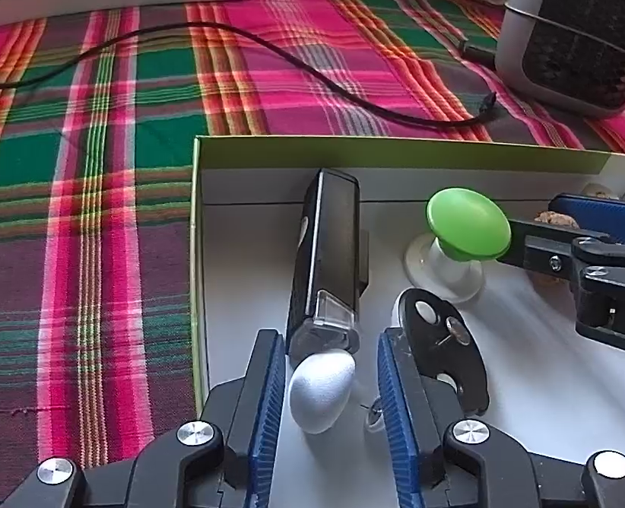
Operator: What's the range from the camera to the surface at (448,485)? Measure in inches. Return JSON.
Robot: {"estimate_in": 2.8}
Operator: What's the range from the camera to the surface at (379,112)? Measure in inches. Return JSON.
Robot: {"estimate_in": 9.8}
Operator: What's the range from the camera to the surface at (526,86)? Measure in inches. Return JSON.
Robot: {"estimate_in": 11.3}
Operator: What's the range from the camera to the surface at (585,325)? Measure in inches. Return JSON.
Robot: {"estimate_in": 4.3}
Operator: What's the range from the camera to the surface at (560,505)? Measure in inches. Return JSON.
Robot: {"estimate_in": 2.4}
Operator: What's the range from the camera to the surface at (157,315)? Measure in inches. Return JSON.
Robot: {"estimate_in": 6.1}
